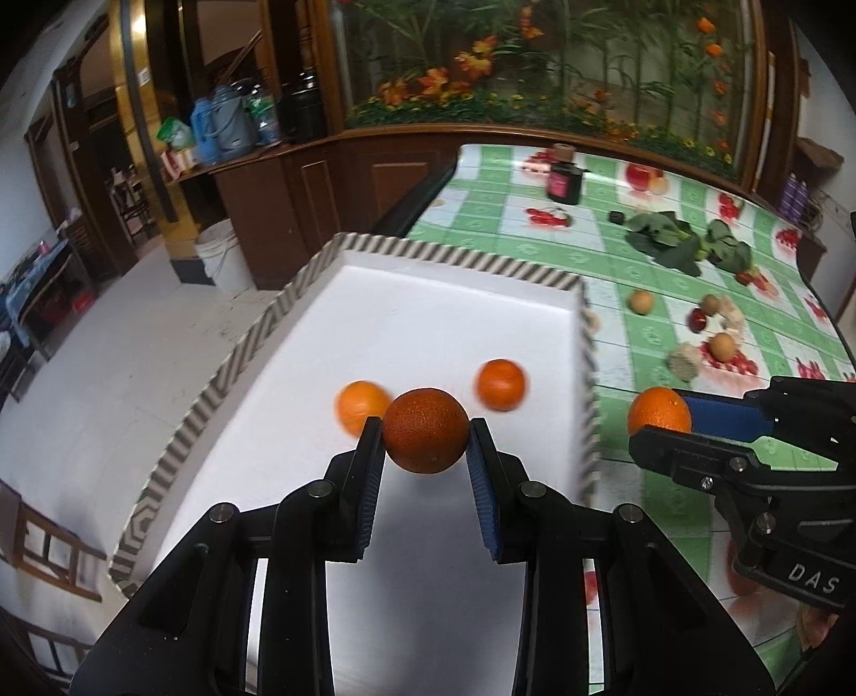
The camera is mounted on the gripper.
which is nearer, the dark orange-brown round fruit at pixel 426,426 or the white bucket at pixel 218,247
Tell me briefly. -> The dark orange-brown round fruit is nearer.
